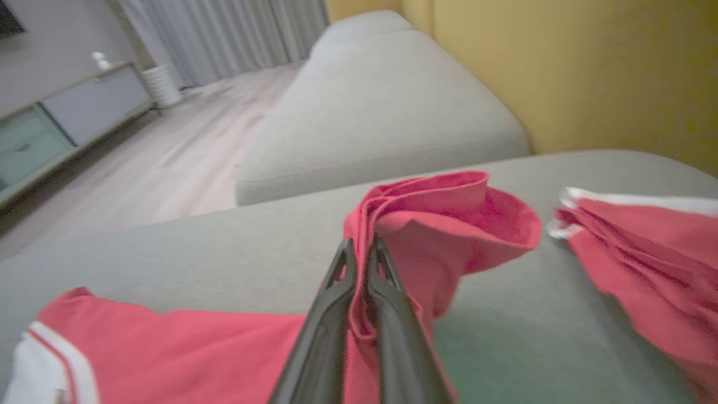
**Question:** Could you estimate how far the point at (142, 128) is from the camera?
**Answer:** roughly 2376 mm

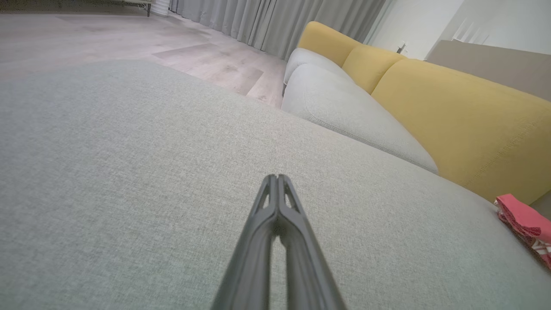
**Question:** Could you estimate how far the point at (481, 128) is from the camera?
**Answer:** roughly 688 mm

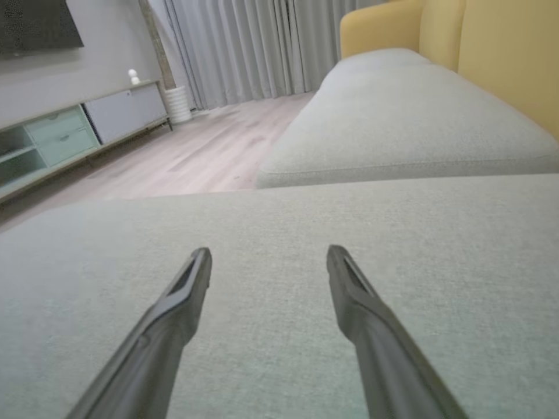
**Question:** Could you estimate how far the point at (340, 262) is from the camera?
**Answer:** roughly 95 mm

